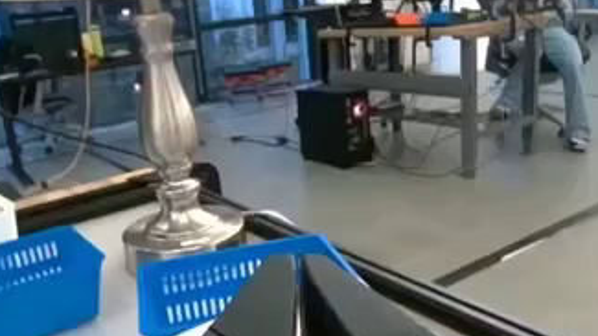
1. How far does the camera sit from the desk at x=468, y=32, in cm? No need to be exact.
About 354 cm.
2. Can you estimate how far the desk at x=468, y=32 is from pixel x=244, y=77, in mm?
About 2142 mm.
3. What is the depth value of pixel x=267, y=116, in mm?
About 5188 mm.
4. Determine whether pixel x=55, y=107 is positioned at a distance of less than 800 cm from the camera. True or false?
True.
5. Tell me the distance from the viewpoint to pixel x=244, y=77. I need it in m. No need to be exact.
About 5.13 m.
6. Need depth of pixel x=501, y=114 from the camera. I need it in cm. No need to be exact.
About 434 cm.
